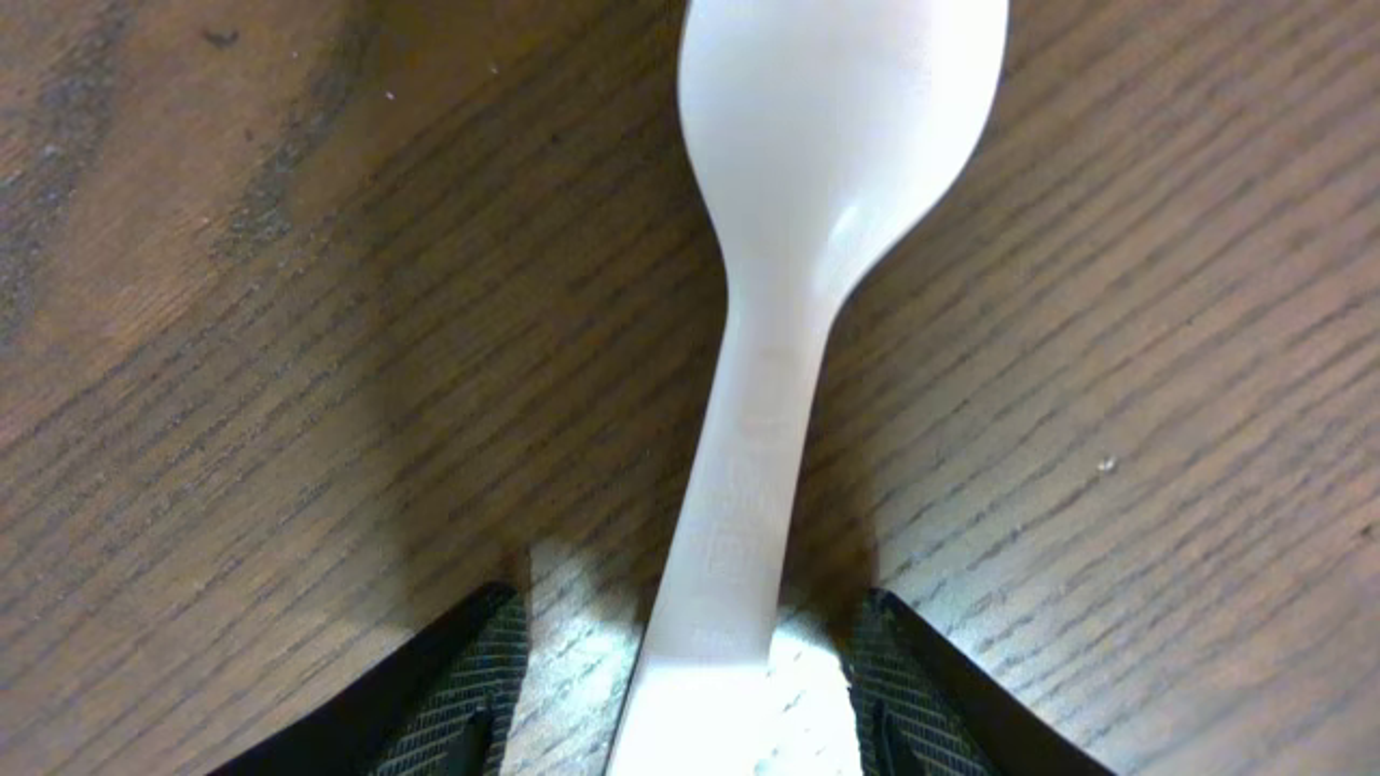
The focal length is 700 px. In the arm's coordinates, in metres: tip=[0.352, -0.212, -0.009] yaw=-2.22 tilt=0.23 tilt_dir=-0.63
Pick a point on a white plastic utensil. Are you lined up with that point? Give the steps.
White plastic utensil: at (835, 89)
Spot straight below the gripper: (682, 641)
Offset right in the image ~ 0.016 m
Offset up in the image ~ 0.070 m
Image right, in the arm's axes = (cos(yaw), sin(yaw)) = (cos(-2.22), sin(-2.22)) = (-0.605, -0.797)
Image up, in the arm's axes = (-sin(yaw), cos(yaw)) = (0.797, -0.605)
Move = offset right * image right + offset up * image up = 0.016 * (-0.605, -0.797) + 0.070 * (0.797, -0.605) = (0.046, -0.055) m
New position = tip + move = (0.352, -0.212) + (0.046, -0.055) = (0.398, -0.267) m
Length of the move = sqrt(0.046**2 + (-0.055)**2) = 0.072 m
Lined up (within 0.02 m)? 0.072 >= 0.02, so no
